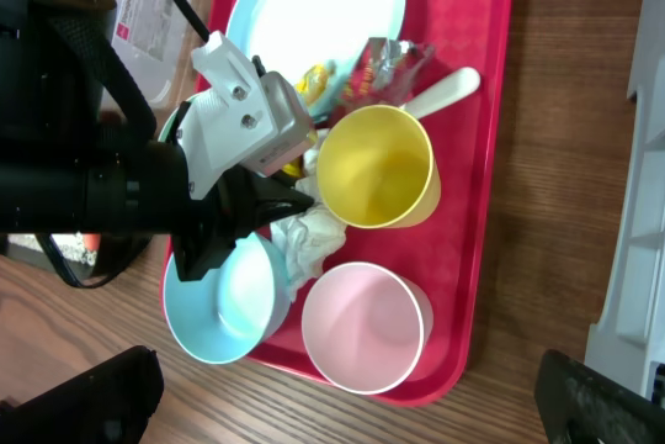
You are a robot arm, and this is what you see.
Project the fingertip-to-light blue bowl located at column 227, row 310 vector onto the approach axis: how long is it, in centimetres? Format: JSON Answer: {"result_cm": 23.8}
sideways offset the yellow cup located at column 379, row 184 vs gripper
Use centimetres. Format: JSON Positive means left. Answer: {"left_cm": -2.6}
would 40 cm of forward travel leave the gripper short of the pink cup located at column 366, row 312
Format: JSON Answer: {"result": false}
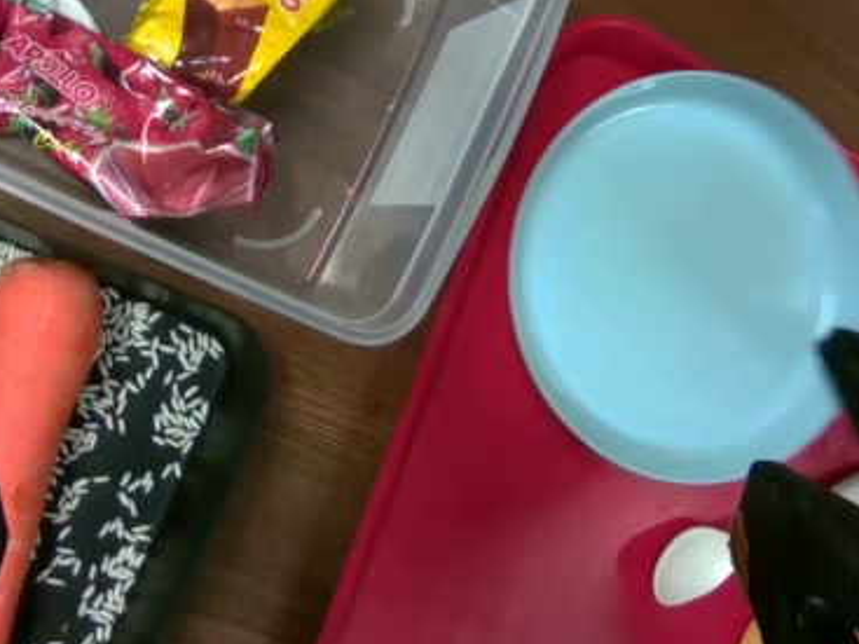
Project the fingertip-to-light blue bowl located at column 693, row 251 vector onto the approach axis: how long is it, in centimetres? Format: JSON Answer: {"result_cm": 26.1}
sideways offset the red wrapper located at column 169, row 148 vs gripper
Use centimetres. Format: JSON Positive means left. Answer: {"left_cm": 7.0}
would 9 cm of forward travel leave the gripper short of the red wrapper located at column 169, row 148
Format: JSON Answer: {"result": true}
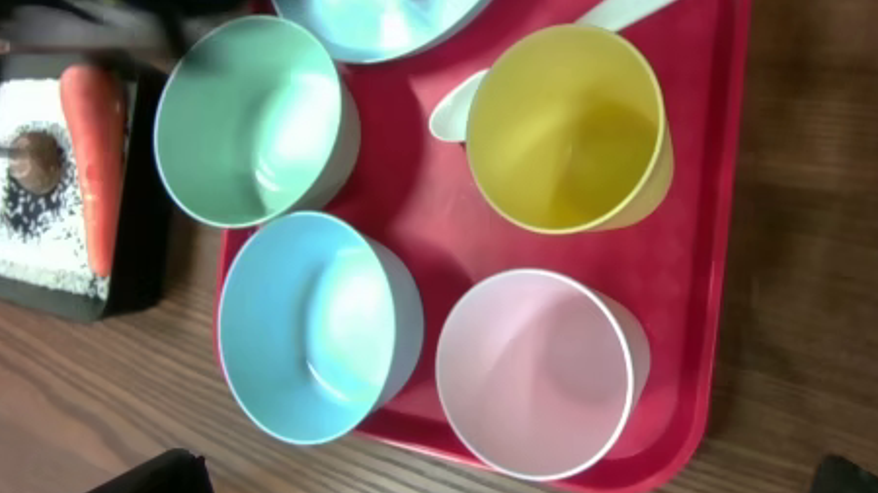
Project the fingertip-to-light blue bowl located at column 320, row 308 vector onto the approach axis: how long is it, in centimetres? Format: JSON Answer: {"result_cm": 25.7}
sideways offset the light blue bowl located at column 320, row 308 vs gripper
Use centimetres. Format: JSON Positive means left. Answer: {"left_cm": 11.0}
would 8.1 cm of forward travel leave the gripper short of the pink cup located at column 541, row 353
Format: JSON Answer: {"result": true}
